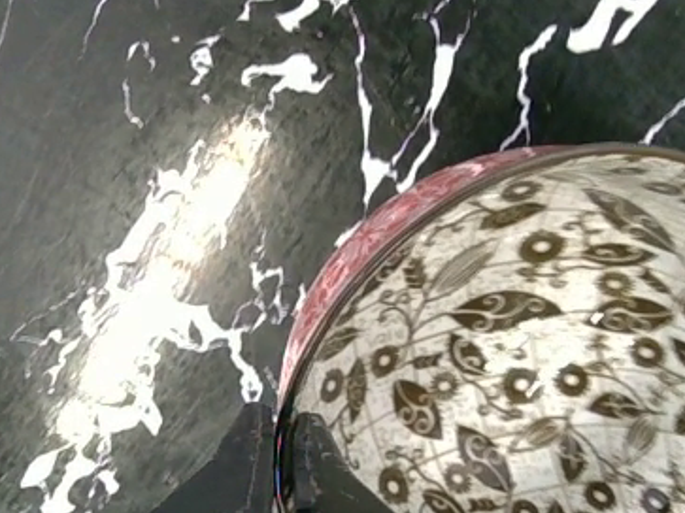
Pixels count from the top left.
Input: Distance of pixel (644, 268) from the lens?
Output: The distance from the camera to pixel (644, 268) comes out to 18.1 centimetres.
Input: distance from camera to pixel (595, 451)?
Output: By my estimate, pixel (595, 451) is 18.6 centimetres from the camera.
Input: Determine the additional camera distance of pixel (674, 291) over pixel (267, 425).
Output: The depth gap between pixel (267, 425) and the farther pixel (674, 291) is 4.4 centimetres.
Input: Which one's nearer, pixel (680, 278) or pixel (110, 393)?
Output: For pixel (680, 278) versus pixel (110, 393), closer to the camera is pixel (680, 278).
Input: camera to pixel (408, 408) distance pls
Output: Looking through the camera, pixel (408, 408) is about 19.4 centimetres away.
